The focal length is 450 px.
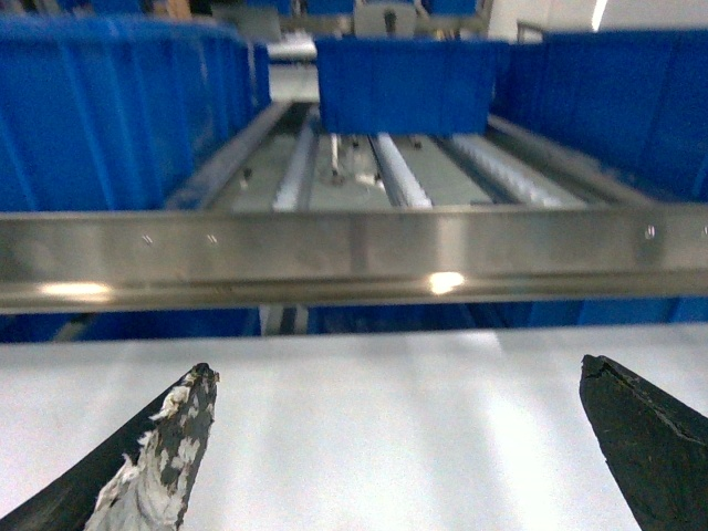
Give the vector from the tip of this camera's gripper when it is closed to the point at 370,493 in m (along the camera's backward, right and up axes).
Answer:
(-0.264, -0.004, -0.154)

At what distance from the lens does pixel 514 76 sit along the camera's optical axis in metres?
0.913

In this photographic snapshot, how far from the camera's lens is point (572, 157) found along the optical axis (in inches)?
24.48

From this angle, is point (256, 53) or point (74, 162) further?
point (256, 53)

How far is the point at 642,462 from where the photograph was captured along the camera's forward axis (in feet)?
0.273

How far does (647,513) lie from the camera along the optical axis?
83mm

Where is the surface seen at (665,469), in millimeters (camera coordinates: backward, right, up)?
(-78, 53, -34)

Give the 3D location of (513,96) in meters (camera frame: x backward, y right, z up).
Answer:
(-0.924, 0.311, 0.378)

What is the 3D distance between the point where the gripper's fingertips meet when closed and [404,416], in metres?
0.344

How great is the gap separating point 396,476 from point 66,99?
0.401 metres

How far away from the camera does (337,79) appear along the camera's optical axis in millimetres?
813

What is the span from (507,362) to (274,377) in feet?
0.815

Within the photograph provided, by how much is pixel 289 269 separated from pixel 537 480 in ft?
0.928

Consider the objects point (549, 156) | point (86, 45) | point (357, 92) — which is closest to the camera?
point (86, 45)

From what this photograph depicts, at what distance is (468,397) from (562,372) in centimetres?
11.4

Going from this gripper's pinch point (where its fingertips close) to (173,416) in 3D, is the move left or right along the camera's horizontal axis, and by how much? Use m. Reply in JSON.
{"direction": "left", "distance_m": 0.042}

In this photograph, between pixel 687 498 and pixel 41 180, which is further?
pixel 41 180

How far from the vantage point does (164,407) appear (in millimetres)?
81

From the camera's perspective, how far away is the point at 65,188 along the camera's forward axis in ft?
1.243

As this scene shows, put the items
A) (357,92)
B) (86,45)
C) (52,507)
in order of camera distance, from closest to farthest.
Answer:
(52,507), (86,45), (357,92)

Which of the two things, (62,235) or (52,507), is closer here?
(52,507)

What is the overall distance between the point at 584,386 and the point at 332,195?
52.0 cm

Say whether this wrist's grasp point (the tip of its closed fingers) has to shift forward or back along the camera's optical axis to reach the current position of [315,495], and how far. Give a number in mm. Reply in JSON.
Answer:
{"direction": "forward", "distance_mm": 262}

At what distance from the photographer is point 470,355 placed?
0.492 meters

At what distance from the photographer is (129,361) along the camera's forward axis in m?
0.479

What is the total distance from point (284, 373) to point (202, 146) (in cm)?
30.5

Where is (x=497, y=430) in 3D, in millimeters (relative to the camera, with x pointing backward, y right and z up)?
(-415, 124, -142)
